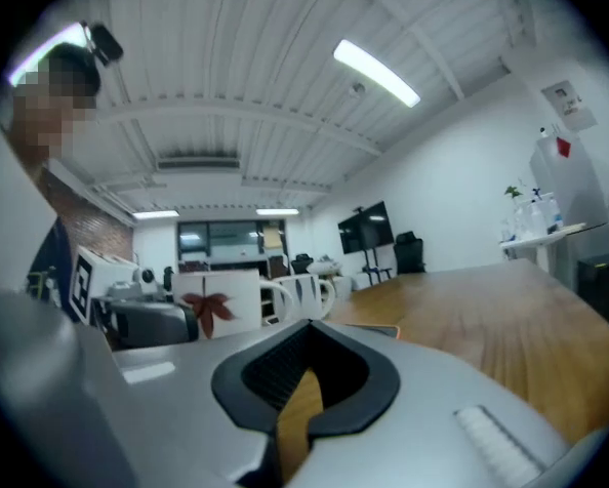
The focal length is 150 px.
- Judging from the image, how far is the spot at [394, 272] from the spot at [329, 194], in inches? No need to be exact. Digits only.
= 106
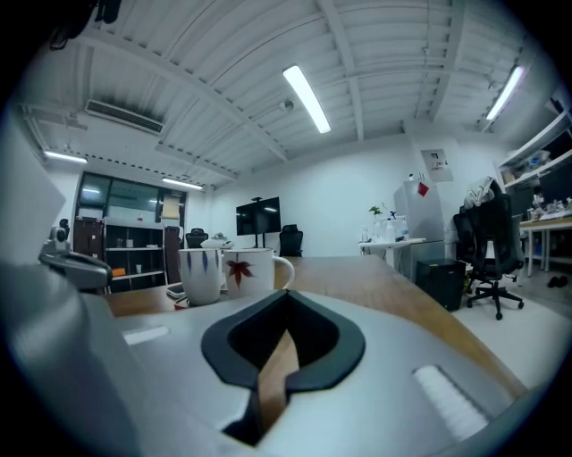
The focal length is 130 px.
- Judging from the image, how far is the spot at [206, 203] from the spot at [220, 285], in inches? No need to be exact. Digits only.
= 190
